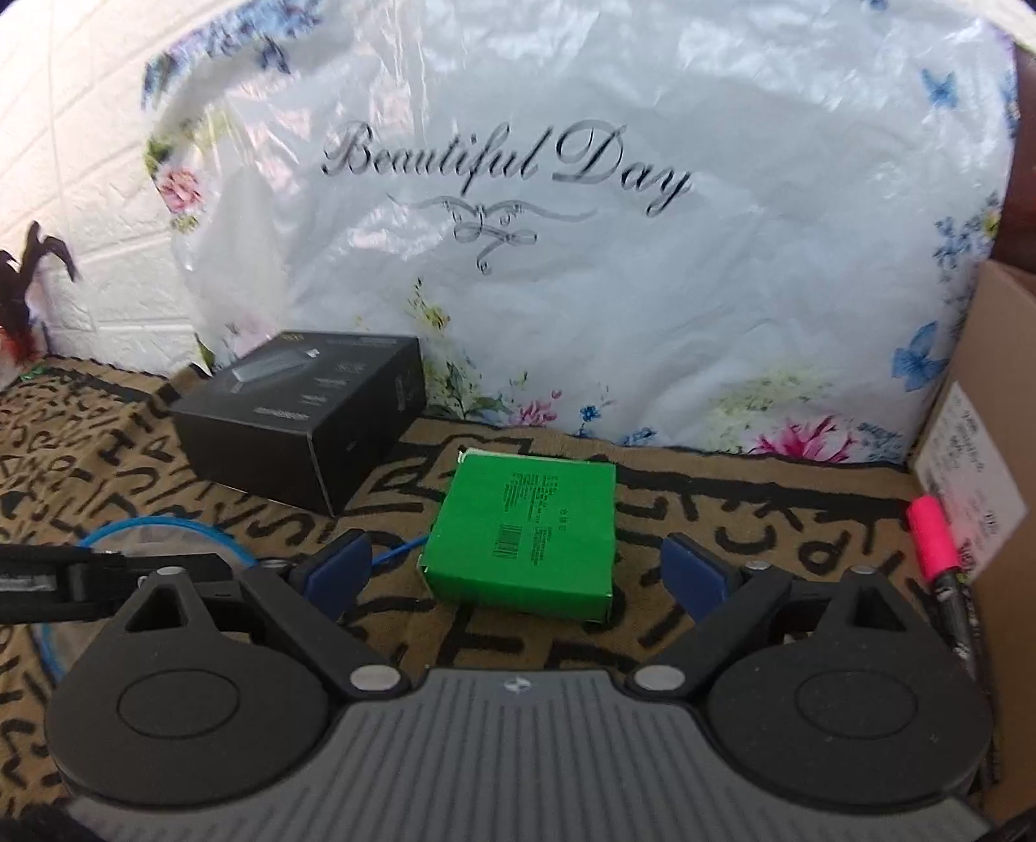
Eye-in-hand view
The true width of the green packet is 61 mm.
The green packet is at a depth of 158 mm.
